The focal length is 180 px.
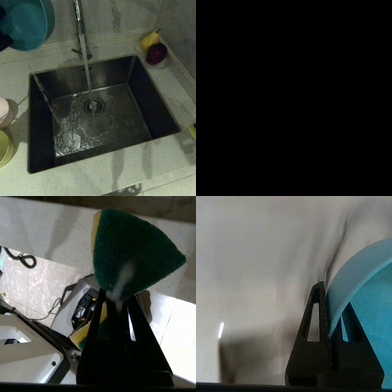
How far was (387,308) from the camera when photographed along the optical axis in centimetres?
15.1

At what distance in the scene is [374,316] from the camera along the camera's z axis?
15.2 centimetres

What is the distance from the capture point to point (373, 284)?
0.468 feet

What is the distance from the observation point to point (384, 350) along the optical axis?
15.4cm

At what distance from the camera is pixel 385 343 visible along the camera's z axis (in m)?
0.16

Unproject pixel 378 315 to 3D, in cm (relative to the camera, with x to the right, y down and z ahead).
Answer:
(7.5, 1.9, 15.2)

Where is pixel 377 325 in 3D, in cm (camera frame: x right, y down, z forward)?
(7.6, 2.8, 15.5)

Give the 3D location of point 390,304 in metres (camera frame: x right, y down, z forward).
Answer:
(0.086, 0.009, 0.150)

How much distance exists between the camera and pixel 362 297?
5.73 inches

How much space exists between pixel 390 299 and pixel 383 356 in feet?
0.17

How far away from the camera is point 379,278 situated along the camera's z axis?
141 millimetres

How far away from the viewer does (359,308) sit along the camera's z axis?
14.8 cm

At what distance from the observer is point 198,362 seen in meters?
0.37
